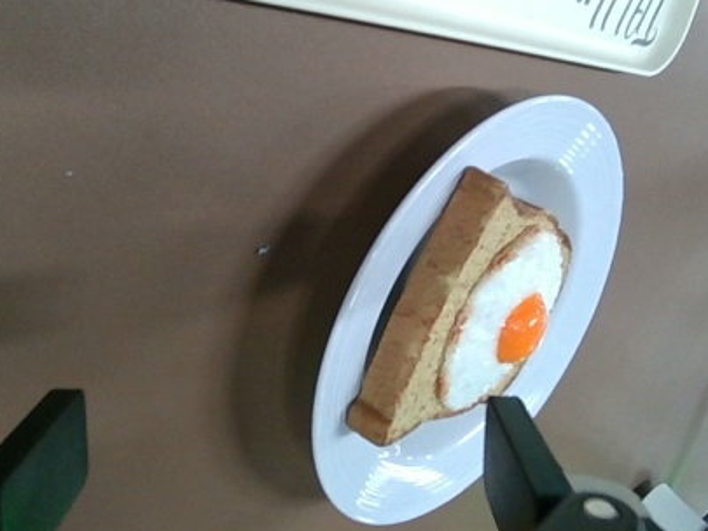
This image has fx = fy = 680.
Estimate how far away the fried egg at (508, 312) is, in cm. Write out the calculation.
Physical span ≈ 9.4 cm
Endpoints: (453, 411), (553, 233)
Span in the image = √((553 - 453)² + (411 - 233)²) = 204 px
Depth = focal length × physical span / span in the image = 680 × 9.4 / 204 = 31.3 cm
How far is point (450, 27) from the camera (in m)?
0.269
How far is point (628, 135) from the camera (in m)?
0.427
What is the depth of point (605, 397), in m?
0.567
